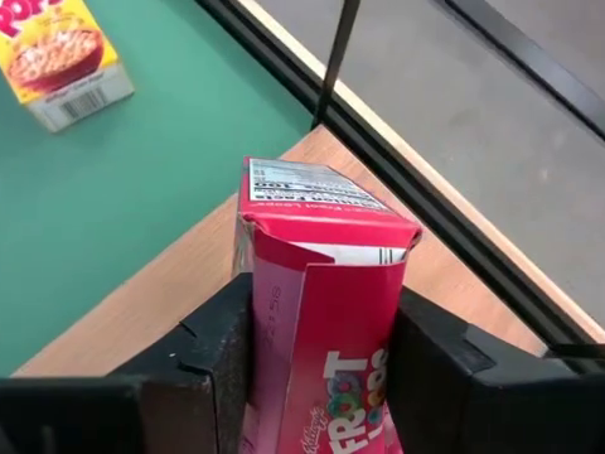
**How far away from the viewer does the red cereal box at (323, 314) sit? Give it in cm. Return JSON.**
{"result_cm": 7.9}

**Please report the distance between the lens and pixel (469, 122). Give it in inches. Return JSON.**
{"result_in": 53.1}

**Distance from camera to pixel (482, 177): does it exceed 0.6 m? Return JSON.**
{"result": true}

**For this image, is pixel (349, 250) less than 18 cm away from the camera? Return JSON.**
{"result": true}

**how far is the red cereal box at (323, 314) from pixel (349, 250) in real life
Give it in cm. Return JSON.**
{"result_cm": 1.3}

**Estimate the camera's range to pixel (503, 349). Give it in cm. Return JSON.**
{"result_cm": 6.7}

